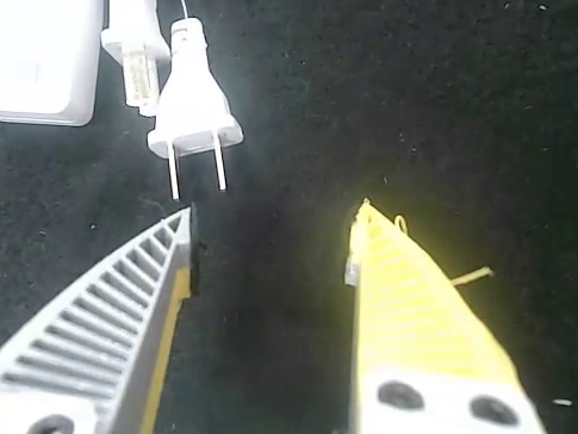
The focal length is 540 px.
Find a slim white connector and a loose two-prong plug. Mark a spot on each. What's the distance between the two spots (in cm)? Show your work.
Slim white connector: pixel (131, 17), depth ≈ 13.8 cm
Loose two-prong plug: pixel (191, 101), depth ≈ 14.2 cm
Offset across the image ≈ 2.6 cm
Depth offset = 14.2 − 13.8 = 0.4 cm
Total distance = √(offset across the image² + depth offset²) = √(2.6² + 0.4²) = 2.6 cm
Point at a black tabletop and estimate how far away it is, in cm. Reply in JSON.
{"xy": [455, 48], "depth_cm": 15.6}
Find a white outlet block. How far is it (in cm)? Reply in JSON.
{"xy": [28, 12], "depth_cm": 14.0}
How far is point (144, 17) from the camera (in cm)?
14.1
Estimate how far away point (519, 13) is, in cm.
15.9
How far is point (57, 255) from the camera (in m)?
0.14
